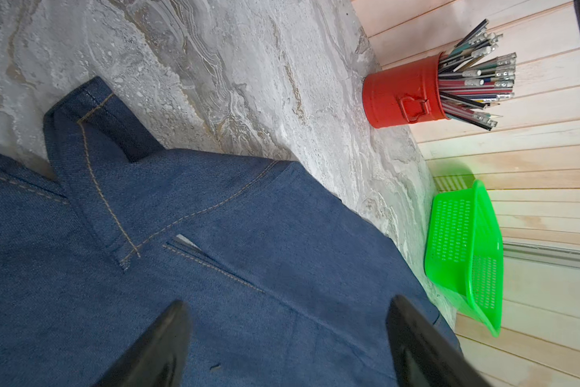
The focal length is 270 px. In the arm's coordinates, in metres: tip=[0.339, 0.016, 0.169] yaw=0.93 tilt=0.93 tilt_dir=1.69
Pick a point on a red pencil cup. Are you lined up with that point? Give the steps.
Red pencil cup: pixel (400, 92)
Where the gripper would land, going straight down: (142, 250)
Offset right in the image ~ 0.326 m
Offset up in the image ~ 0.181 m
Image right, in the arm's axes = (cos(yaw), sin(yaw)) = (cos(0.93), sin(0.93)) = (0.598, 0.802)
Image up, in the arm's axes = (-sin(yaw), cos(yaw)) = (-0.802, 0.598)
Move = offset right * image right + offset up * image up = 0.326 * (0.598, 0.802) + 0.181 * (-0.802, 0.598) = (0.050, 0.370) m
Target = tip + move = (0.339, 0.016) + (0.050, 0.370) = (0.389, 0.386) m
Distance to move = sqrt(0.050**2 + 0.370**2) = 0.373 m
Lined up (within 0.02 m)? 0.373 >= 0.02, so no
